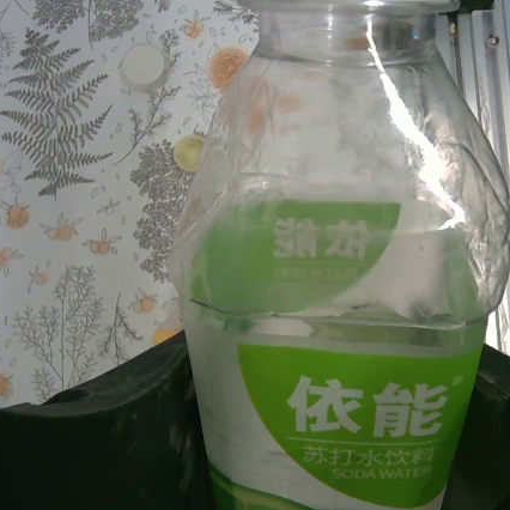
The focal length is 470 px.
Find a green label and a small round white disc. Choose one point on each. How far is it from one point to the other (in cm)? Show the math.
Green label: pixel (371, 423), depth ≈ 7.6 cm
Small round white disc: pixel (145, 64), depth ≈ 41.1 cm
Difference in the image plane ≈ 25.3 cm
Depth difference = 41.1 - 7.6 = 33.5 cm
Distance = sqrt(difference in the image plane^2 + depth difference^2) = sqrt(25.3^2 + 33.5^2) = 42.0 cm
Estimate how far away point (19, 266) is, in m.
0.39
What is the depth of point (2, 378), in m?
0.38
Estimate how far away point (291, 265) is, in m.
0.07
